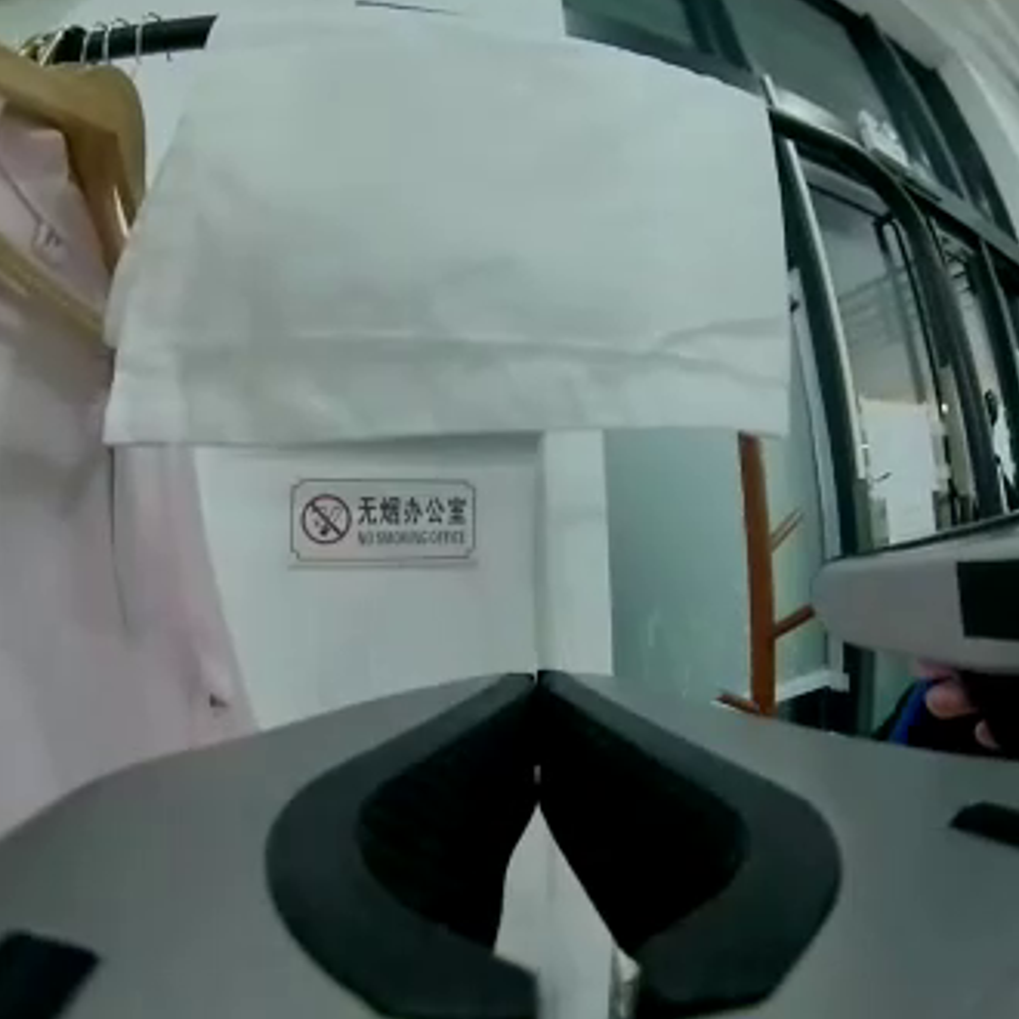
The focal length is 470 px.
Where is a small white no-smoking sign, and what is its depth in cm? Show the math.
Position in the image: (387, 520)
Edges: (292, 523), (477, 519)
Span in the image = √((477 − 292)² + (523 − 519)²) = 185 px
Physical span ≈ 24.9 cm
Distance from the camera = focal length × physical span / span in the image = 470 × 24.9 / 185 = 63.3 cm
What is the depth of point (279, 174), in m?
0.224
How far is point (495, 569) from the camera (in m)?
0.637
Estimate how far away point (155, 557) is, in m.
0.285
